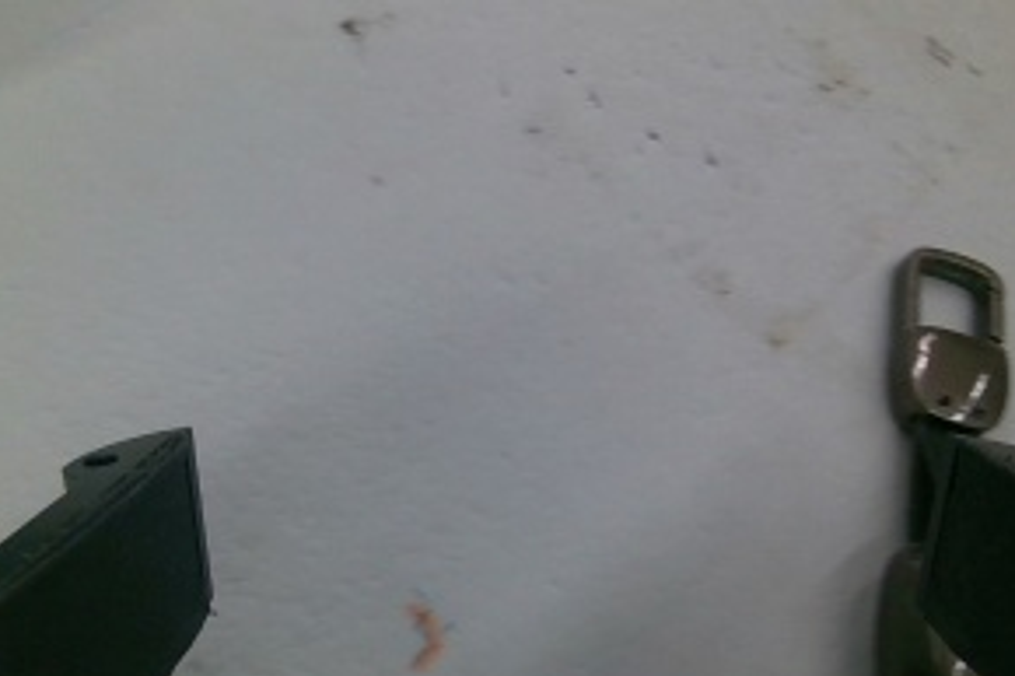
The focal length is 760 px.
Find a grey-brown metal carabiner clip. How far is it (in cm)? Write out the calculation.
Pixel: (946, 362)
Edge pixels: (897, 341), (1002, 341)
Size in pixels = 1002 - 897 = 105 px
Physical size ≈ 2.1 cm
Depth = focal length · physical size / size in pixels = 760 · 2.1 / 105 = 15.2 cm
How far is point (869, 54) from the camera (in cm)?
18.8
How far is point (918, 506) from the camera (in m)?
0.14
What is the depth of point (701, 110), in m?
0.18
